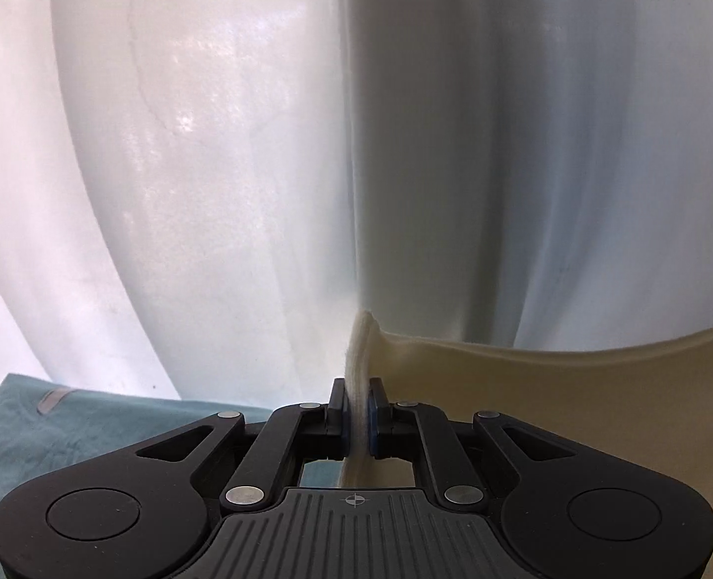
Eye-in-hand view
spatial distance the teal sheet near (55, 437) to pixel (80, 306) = 13.6 cm.
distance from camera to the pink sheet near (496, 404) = No pink sheet in view.
